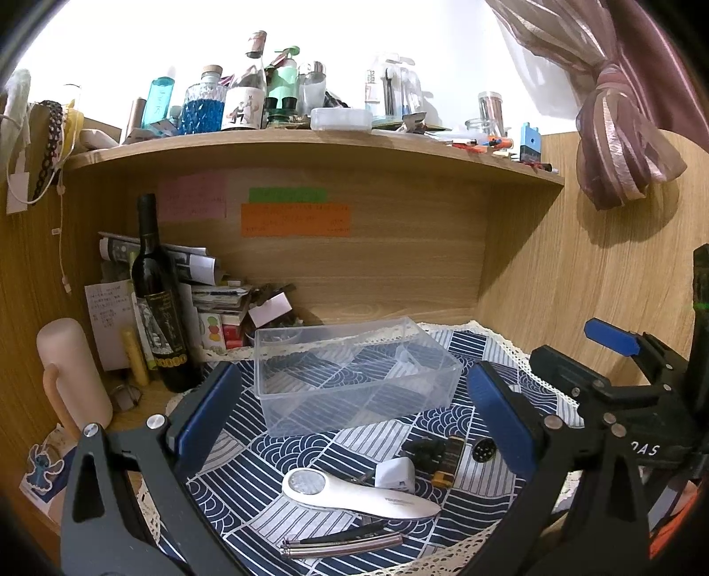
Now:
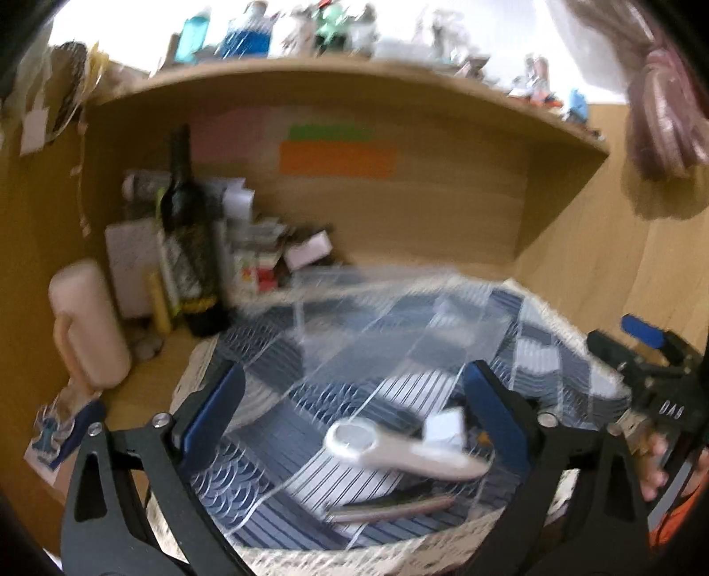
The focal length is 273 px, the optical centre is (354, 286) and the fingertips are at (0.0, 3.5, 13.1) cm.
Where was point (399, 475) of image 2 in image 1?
[353, 516]
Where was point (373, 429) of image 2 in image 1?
[324, 477]
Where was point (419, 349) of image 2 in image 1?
[377, 399]
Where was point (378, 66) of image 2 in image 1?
[319, 134]
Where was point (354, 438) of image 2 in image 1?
[308, 484]
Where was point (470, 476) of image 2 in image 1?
[423, 515]
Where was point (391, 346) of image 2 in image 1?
[349, 397]
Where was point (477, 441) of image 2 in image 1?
[428, 483]
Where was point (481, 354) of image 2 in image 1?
[439, 400]
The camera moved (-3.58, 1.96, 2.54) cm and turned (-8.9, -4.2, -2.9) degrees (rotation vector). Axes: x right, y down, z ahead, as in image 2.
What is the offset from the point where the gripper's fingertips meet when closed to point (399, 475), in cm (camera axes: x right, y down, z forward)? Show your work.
In image 1: (353, 516)
Lens distortion: too large to triangulate
Depth by eye ≈ 19.4 cm
Right of the camera ≈ 4.0 cm
Down from the camera ≈ 16.6 cm
Offset = (right, down, depth) - fingertips = (4.0, 16.6, 19.4) - (0.0, 3.5, 13.1) = (4.0, 13.1, 6.3) cm
Between the fingers? no
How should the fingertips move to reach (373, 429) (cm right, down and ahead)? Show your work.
In image 1: (324, 477)
Lens distortion: too large to triangulate
Depth by eye ≈ 20.4 cm
Right of the camera ≈ 1.6 cm
Down from the camera ≈ 11.9 cm
Offset = (right, down, depth) - fingertips = (1.6, 11.9, 20.4) - (0.0, 3.5, 13.1) = (1.6, 8.4, 7.3) cm
Between the fingers? no
